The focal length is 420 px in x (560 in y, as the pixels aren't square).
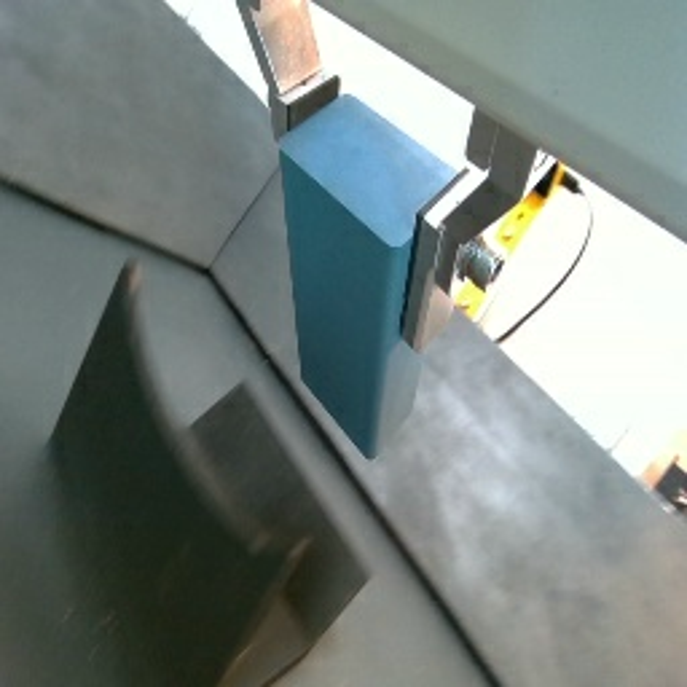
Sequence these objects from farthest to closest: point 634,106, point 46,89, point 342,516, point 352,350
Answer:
point 46,89, point 342,516, point 352,350, point 634,106

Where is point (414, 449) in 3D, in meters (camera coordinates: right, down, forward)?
(0.070, 0.069, 0.374)

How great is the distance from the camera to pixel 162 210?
42.5cm

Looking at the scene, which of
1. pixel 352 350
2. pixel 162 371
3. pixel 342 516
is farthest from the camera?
pixel 342 516

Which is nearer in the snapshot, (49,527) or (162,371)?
(49,527)

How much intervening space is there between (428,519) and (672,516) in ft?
0.694

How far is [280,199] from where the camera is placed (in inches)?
21.55

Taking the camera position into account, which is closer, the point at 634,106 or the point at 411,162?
the point at 634,106

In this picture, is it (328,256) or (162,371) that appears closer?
(328,256)

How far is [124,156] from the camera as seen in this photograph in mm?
392

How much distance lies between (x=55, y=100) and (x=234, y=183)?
0.203 meters

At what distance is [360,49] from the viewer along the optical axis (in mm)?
743

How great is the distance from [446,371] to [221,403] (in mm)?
242

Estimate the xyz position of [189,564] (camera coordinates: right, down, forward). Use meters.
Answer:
(-0.048, 0.054, 0.139)

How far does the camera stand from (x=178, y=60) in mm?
449

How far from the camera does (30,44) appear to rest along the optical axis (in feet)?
1.083

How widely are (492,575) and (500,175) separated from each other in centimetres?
29.2

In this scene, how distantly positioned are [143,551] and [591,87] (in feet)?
0.535

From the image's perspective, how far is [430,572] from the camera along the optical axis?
1.056 ft

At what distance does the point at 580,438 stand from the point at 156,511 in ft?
1.243

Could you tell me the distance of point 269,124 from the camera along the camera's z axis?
57.4 centimetres

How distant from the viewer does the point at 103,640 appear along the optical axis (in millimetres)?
149

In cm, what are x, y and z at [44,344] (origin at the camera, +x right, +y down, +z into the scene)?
(-16.1, -0.1, 23.0)
